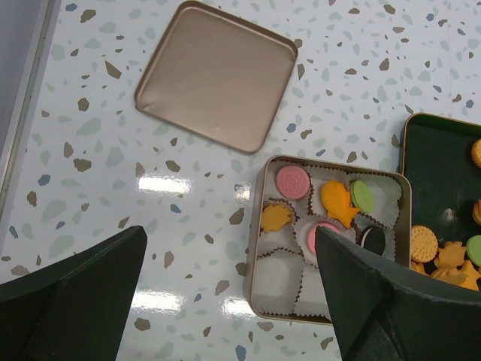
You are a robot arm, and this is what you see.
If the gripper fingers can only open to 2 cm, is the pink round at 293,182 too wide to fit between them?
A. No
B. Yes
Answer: B
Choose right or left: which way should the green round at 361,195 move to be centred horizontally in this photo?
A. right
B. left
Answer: B
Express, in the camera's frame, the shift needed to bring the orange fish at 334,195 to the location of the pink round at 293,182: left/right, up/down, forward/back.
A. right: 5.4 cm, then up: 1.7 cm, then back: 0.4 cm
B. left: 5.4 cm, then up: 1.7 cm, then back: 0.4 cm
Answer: B
